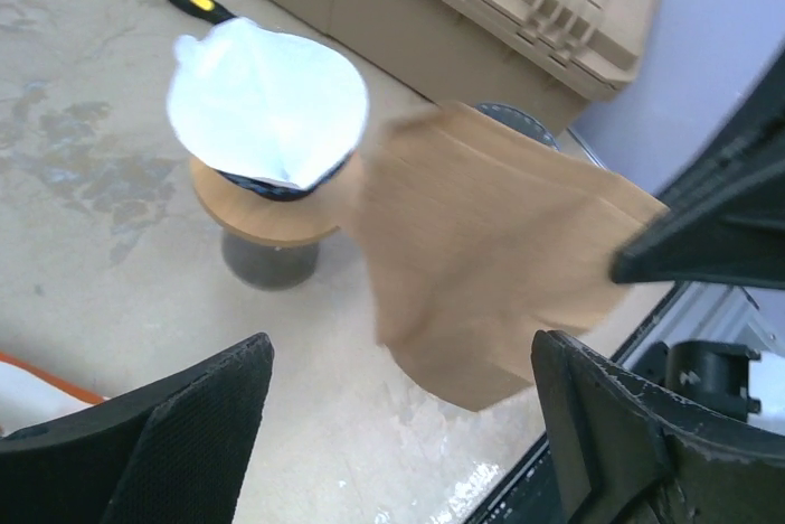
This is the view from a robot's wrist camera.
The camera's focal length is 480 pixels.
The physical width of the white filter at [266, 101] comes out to 11 centimetres.
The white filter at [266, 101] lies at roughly 30 centimetres from the camera.
